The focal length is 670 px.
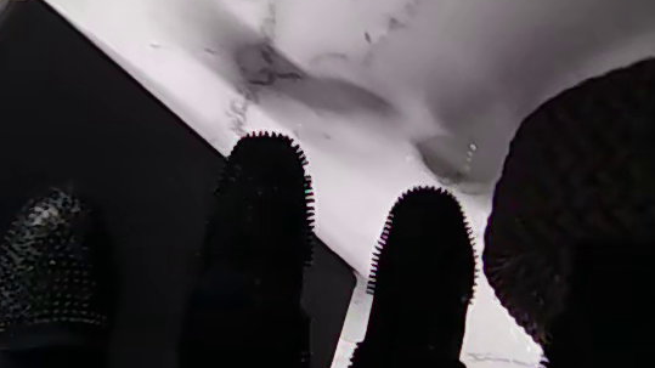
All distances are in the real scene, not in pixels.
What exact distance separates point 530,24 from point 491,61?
1.3 centimetres

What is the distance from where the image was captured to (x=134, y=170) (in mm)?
174

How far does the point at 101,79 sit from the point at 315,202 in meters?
0.071

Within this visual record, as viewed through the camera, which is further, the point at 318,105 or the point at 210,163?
the point at 210,163

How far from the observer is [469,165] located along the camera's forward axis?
160 millimetres

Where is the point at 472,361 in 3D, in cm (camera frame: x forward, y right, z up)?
(28.8, 6.3, -7.7)

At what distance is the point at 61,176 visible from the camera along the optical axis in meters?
0.159

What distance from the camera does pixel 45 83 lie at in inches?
6.12

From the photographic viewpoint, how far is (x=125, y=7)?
0.484 feet

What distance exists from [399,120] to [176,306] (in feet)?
0.263

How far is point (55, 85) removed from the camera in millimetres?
157

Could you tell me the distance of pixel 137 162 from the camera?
174mm

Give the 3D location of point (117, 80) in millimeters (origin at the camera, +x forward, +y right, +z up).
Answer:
(169, -53, 26)

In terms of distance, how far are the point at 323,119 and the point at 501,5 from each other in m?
0.059

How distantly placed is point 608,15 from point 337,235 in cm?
12.6

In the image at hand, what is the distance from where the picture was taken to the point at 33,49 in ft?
0.503

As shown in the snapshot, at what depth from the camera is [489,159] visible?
156 millimetres

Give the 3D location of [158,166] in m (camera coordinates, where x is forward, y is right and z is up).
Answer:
(0.179, -0.045, 0.005)

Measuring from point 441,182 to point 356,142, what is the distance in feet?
0.080
